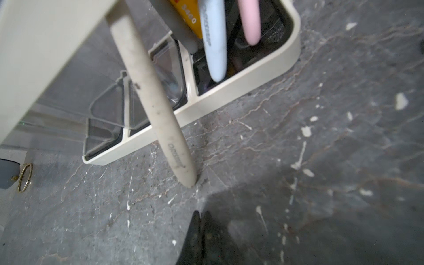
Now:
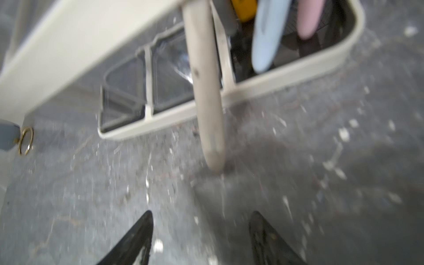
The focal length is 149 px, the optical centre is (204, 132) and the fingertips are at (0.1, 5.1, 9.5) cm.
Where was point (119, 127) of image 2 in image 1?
[100, 152]
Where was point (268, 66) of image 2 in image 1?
[223, 74]
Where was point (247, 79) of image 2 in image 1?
[208, 90]
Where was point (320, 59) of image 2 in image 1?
[269, 61]
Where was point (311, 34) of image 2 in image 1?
[255, 40]
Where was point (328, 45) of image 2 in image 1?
[275, 48]
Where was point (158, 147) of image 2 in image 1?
[138, 167]
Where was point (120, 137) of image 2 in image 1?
[104, 161]
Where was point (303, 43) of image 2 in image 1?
[255, 50]
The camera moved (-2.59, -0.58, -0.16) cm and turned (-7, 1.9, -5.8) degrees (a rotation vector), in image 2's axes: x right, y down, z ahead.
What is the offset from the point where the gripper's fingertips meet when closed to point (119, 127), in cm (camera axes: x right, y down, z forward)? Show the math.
Match in image 1: (100, 152)
Lens distortion: small
With the camera's turn undone = (100, 152) rotated by (7, -1.9, 5.8) degrees = (92, 123)
Shift in x = 92 − 119 = -27 px
Pixels from centre = 92 − 204 = -112 px
Depth = (focal length × move right − pixels from centre × move ahead) ÷ shift = (149 × (-2.59) − (-112) × (-0.16)) ÷ (-27) = (-385.91 − 17.92) ÷ (-27) = -403.83 ÷ (-27) = 15.0 cm
Right of the camera = (x − centre x) × depth ÷ focal length = (119 − 204) × 15.0 ÷ 149 = -8.6 cm
Down from the camera = (y − centre y) × depth ÷ focal length = (127 − 132) × 15.0 ÷ 149 = -0.5 cm
Offset = (right, down, depth) − fingertips = (-8.6, -0.5, 15.0) − (0.1, 5.1, 9.5) = (-8.7, -5.6, 5.5) cm
Between the fingers? no
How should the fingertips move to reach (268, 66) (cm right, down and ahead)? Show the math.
Match in image 1: (223, 74)
Lens distortion: small
With the camera's turn undone = (223, 74) rotated by (7, -1.9, 5.8) degrees = (226, 54)
Shift in x = 226 − 268 = -42 px
Pixels from centre = 226 − 204 = 22 px
Depth = (focal length × move right − pixels from centre × move ahead) ÷ shift = (149 × (-2.59) − 22 × (-0.16)) ÷ (-42) = (-385.91 − (-3.52)) ÷ (-42) = -382.39 ÷ (-42) = 9.1 cm
Right of the camera ≈ 4.0 cm
Down from the camera ≈ -3.8 cm
Offset = (right, down, depth) − fingertips = (4.0, -3.8, 9.1) − (0.1, 5.1, 9.5) = (3.9, -8.9, -0.4) cm
Between the fingers? no
